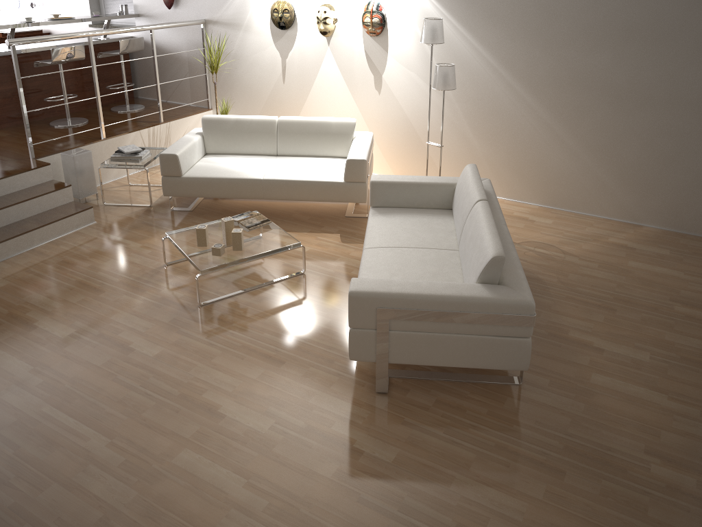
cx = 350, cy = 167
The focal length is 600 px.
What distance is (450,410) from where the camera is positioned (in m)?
2.96

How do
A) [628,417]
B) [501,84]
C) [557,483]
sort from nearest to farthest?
[557,483], [628,417], [501,84]

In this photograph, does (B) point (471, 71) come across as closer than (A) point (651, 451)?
No

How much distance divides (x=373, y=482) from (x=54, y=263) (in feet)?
9.91

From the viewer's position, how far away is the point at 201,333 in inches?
141

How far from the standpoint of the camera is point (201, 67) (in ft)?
23.4

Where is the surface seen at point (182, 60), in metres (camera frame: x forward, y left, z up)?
(7.26, 2.04, 1.29)

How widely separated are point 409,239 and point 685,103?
253 centimetres

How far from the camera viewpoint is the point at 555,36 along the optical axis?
5002mm

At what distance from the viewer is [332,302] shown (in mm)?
3904

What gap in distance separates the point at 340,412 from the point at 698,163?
139 inches

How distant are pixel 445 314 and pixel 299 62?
4075mm

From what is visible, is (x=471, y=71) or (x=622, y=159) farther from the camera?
(x=471, y=71)

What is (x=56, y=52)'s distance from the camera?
6.12m

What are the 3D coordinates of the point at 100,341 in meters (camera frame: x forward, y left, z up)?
(3.51, 1.47, -1.02)

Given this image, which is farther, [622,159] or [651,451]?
[622,159]

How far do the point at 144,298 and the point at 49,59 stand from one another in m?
3.97

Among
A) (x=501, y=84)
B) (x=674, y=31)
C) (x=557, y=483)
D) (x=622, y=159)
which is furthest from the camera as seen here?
(x=501, y=84)

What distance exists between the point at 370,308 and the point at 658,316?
2.01 meters

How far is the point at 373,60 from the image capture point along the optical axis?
234 inches

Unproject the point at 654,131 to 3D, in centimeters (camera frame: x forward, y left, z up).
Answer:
(482, -243, 29)

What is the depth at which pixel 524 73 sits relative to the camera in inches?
205

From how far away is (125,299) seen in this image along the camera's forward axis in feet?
13.0
